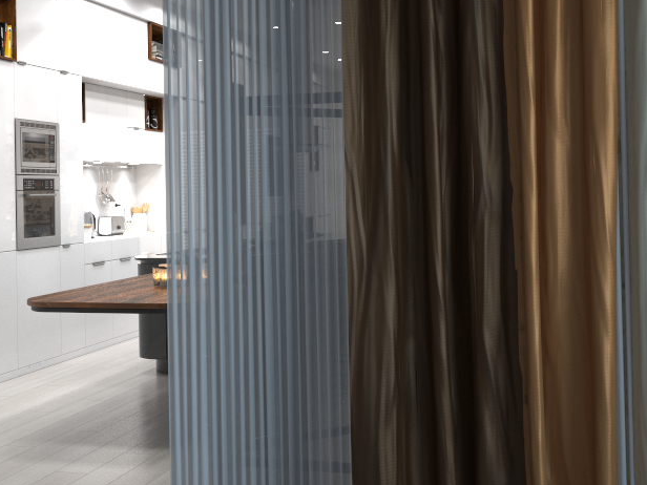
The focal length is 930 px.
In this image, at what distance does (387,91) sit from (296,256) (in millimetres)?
487

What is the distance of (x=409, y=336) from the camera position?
87.2 inches

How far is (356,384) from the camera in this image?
2168mm

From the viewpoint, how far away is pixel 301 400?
93.8 inches

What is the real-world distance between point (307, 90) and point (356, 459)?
2.96 ft

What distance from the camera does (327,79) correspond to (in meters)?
2.33

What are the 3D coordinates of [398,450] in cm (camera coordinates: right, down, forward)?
(17, 48, 218)

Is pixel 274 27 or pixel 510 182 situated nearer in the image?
pixel 510 182

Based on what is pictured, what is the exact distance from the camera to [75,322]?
7.89m

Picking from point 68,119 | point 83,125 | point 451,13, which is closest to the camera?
point 451,13

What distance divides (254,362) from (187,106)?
2.27 ft

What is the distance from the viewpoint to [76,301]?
16.3 feet

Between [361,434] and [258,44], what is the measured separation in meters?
1.01

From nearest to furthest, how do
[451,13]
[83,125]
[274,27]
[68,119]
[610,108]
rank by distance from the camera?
[610,108]
[451,13]
[274,27]
[68,119]
[83,125]

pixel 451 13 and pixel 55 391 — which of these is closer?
pixel 451 13

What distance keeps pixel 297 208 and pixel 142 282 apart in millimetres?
3766

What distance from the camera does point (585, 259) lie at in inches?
83.7

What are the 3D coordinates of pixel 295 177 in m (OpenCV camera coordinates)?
(-0.07, -0.16, 2.35)

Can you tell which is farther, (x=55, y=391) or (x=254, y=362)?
(x=55, y=391)

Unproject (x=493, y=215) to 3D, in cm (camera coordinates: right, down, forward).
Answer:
(40, -6, 217)

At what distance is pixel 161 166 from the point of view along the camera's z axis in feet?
32.7

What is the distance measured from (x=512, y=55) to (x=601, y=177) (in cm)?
36

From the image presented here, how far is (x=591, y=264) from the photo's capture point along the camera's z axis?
2091 millimetres
